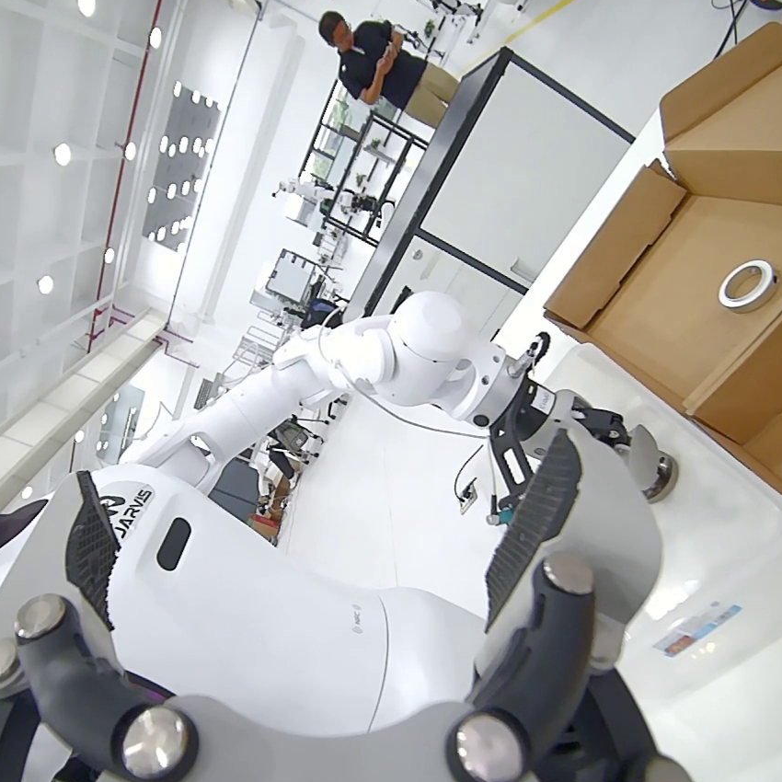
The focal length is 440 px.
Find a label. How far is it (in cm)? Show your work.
Location: (703, 624)
Opposite edges: (661, 650), (725, 607)
Size in the image = sqrt((725 - 661)^2 + (650 - 607)^2) = 77 px
Physical size ≈ 6.2 cm
Distance = focal length * physical size / size in the image = 440 * 6.2 / 77 = 35.4 cm
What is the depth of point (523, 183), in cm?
92.0
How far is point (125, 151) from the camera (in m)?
6.096
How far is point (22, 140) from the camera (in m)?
4.567
